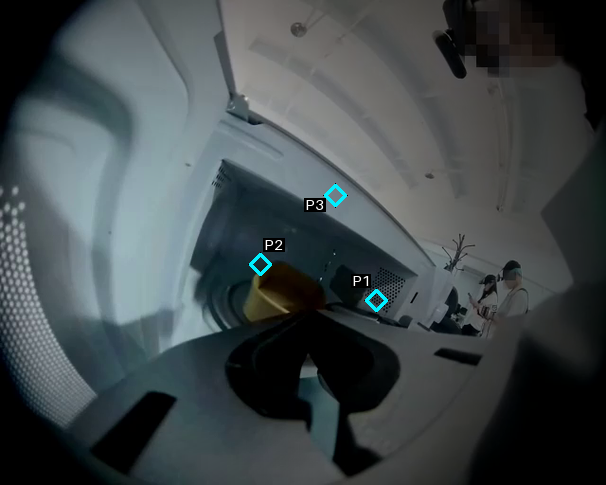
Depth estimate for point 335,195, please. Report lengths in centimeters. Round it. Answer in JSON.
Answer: {"value_cm": 10}
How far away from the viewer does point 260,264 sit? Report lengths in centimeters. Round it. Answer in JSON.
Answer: {"value_cm": 35}
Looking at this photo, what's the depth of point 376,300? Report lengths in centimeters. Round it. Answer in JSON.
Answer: {"value_cm": 24}
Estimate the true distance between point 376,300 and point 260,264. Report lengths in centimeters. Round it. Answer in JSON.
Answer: {"value_cm": 27}
